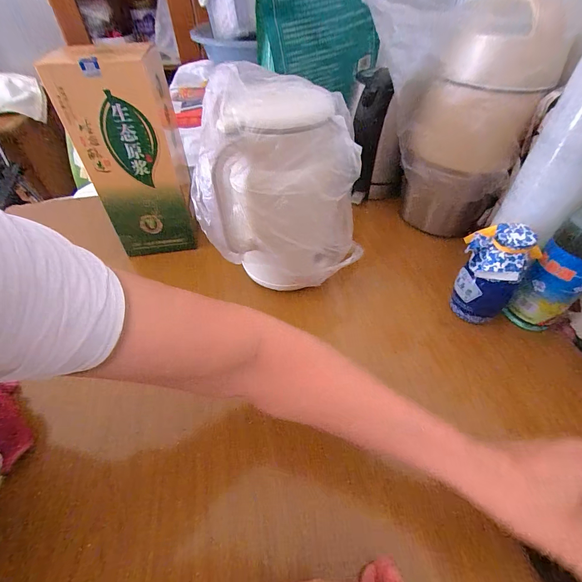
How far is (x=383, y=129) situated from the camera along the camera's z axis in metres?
0.542

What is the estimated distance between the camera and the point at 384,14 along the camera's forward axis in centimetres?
53.6

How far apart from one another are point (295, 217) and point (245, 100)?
0.131 metres

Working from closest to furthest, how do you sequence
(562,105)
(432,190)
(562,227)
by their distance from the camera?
(562,105)
(562,227)
(432,190)

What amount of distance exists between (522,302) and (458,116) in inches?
10.25

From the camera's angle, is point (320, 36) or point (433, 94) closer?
point (433, 94)

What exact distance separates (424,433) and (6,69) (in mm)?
2228

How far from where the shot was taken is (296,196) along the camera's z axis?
34.9 centimetres

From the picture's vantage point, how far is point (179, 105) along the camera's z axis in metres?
0.746

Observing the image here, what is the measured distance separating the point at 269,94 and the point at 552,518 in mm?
424

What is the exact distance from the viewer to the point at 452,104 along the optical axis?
1.388ft

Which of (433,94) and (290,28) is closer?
(433,94)

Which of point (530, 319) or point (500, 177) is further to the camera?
point (500, 177)

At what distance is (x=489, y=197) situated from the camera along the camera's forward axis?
494mm

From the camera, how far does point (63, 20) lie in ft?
4.286

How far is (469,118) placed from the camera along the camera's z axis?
0.418 m

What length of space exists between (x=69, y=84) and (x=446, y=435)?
21.17 inches

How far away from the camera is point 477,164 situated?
0.464 metres

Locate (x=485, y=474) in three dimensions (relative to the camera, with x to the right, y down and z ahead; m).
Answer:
(0.136, 0.128, 0.221)

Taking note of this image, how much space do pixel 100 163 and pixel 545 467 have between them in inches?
22.95

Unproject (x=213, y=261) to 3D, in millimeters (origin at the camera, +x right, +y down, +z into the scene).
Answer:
(-142, -55, 581)

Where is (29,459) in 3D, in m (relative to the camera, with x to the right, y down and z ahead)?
(-0.263, 0.169, 0.317)

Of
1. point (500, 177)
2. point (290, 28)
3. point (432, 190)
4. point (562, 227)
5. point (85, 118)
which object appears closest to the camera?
point (562, 227)
